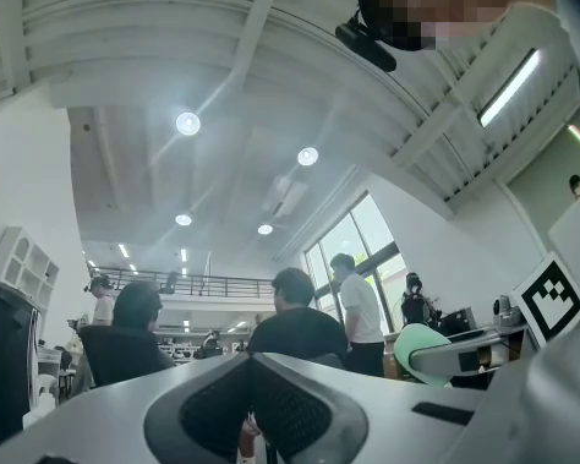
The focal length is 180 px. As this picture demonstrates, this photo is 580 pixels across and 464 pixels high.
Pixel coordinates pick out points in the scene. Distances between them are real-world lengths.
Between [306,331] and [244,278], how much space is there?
6.386m

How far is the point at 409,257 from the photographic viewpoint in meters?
3.582

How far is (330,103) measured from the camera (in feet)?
4.948

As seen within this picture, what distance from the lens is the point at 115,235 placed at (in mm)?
4684

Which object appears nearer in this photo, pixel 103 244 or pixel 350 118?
pixel 350 118

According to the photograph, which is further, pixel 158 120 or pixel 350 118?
pixel 158 120

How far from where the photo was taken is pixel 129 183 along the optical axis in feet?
14.191

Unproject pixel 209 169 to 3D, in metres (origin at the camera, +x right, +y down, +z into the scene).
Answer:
(-2.231, -1.866, 4.947)

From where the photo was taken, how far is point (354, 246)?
5263 mm

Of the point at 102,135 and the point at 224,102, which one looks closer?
the point at 224,102

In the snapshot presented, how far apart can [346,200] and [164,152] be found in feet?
17.332

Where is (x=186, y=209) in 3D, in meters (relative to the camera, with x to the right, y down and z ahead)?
(-3.349, -0.820, 5.498)

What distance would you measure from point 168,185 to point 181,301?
3.725 m

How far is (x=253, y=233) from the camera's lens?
6.789 m

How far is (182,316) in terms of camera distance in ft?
16.695

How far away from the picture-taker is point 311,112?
58.45 inches

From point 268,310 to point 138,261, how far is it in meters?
5.167

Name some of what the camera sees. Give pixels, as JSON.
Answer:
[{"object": "soap", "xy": [45, 403]}]
